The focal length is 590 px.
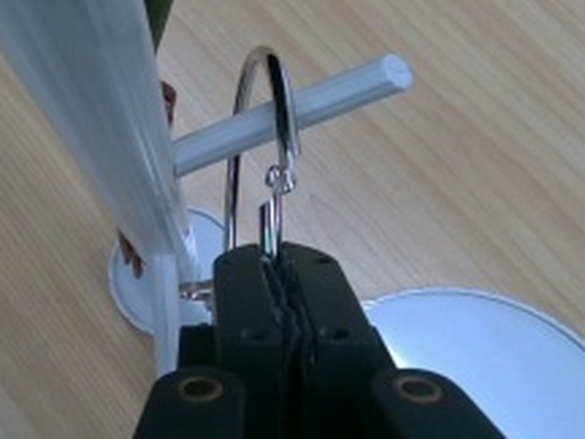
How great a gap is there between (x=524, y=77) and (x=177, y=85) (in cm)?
16.5

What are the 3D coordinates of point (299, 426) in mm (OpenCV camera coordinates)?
(1, 29, 82)

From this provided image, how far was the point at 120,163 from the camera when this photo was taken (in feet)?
0.338

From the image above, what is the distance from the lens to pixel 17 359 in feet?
0.795

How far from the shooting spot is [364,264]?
0.268 m

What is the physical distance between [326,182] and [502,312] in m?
0.094

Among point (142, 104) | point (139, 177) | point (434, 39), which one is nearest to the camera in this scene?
point (142, 104)

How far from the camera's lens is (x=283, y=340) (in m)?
0.083

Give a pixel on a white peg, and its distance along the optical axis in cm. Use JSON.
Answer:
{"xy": [299, 104], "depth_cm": 9.8}

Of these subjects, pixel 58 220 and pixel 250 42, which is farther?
pixel 250 42

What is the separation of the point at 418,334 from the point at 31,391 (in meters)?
0.167

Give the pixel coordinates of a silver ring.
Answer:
[264,139]

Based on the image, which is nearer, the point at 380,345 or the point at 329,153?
the point at 380,345

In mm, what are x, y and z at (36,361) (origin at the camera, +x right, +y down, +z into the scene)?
(-112, 62, 243)

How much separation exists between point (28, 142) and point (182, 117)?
0.074m

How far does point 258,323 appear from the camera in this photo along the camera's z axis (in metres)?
0.085

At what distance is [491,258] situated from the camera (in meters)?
0.274

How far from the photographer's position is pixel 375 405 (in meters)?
0.071

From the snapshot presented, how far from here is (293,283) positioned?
10.8 centimetres
